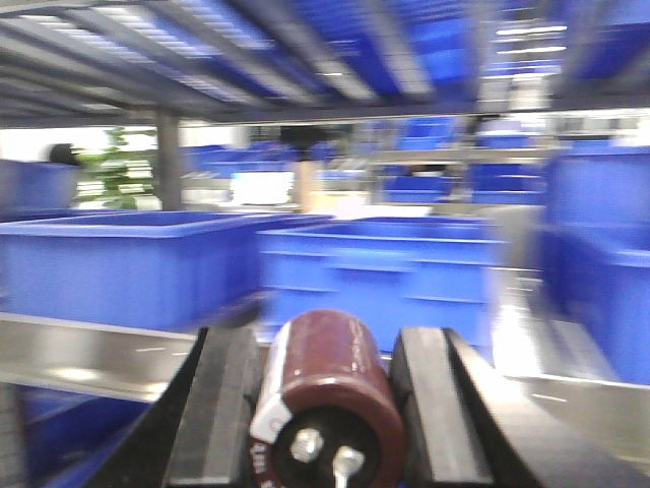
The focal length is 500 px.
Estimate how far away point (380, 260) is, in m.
0.64
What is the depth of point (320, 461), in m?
0.09
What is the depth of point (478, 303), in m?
0.62
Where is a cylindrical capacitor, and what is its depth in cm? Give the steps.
Pixel: (326, 426)
Endpoints: (260, 399), (392, 399)
Apparent span = 392 - 260 = 132 px
True span ≈ 2.6 cm
Depth = focal length × true span / apparent span = 500 × 2.6 / 132 = 9.8 cm
